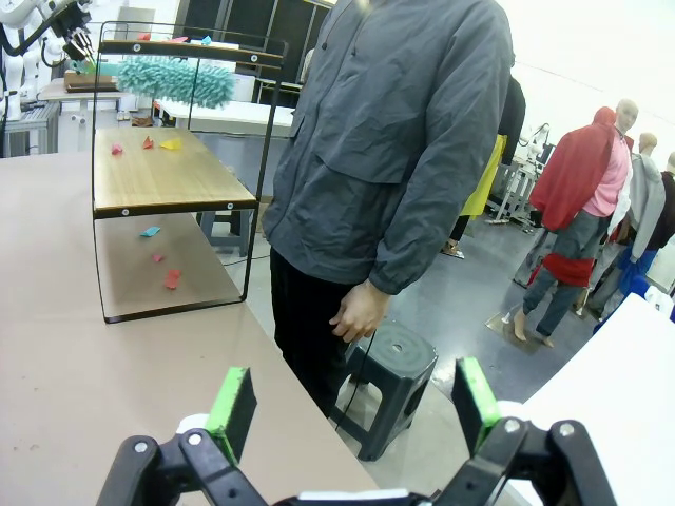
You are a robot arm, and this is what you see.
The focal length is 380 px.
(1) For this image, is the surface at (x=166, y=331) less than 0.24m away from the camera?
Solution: Nope.
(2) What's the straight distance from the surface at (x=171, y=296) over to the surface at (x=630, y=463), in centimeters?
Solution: 76.3
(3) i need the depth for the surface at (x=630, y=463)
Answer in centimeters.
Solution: 40.7
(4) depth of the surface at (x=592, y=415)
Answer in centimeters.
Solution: 49.7
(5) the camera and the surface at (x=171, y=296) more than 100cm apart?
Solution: Nope.
